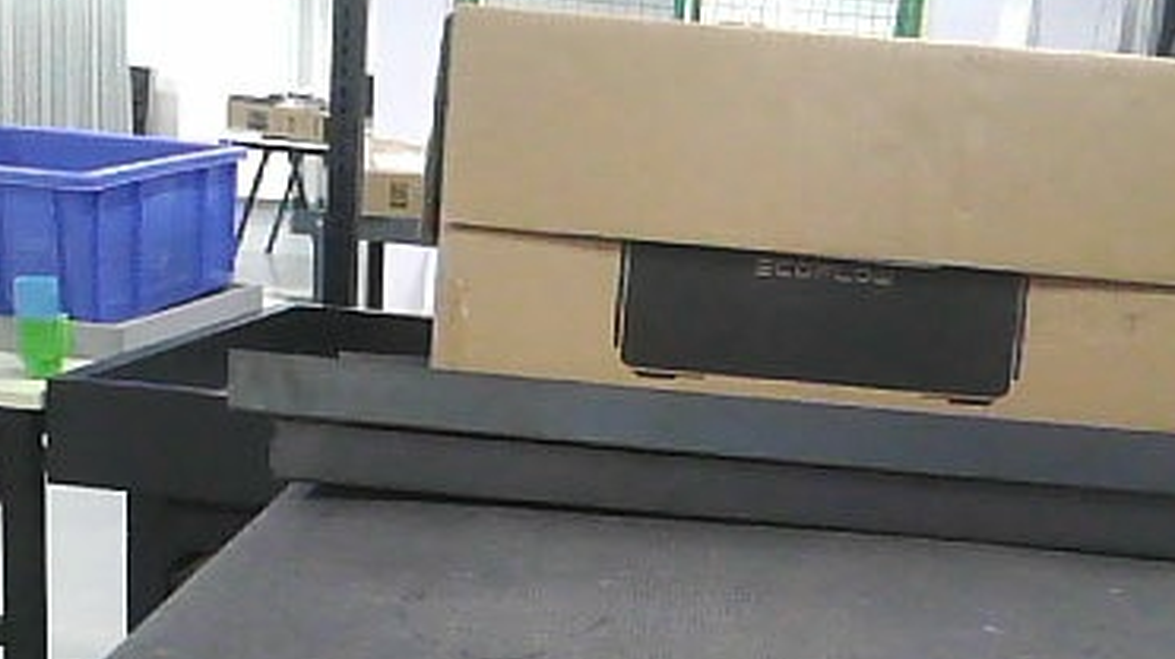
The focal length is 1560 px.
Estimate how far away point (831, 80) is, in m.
0.927
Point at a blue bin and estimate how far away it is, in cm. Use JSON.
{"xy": [121, 213], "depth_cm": 159.1}
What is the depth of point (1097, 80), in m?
0.922
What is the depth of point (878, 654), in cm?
74.5
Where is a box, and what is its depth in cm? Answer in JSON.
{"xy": [704, 210], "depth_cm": 94.3}
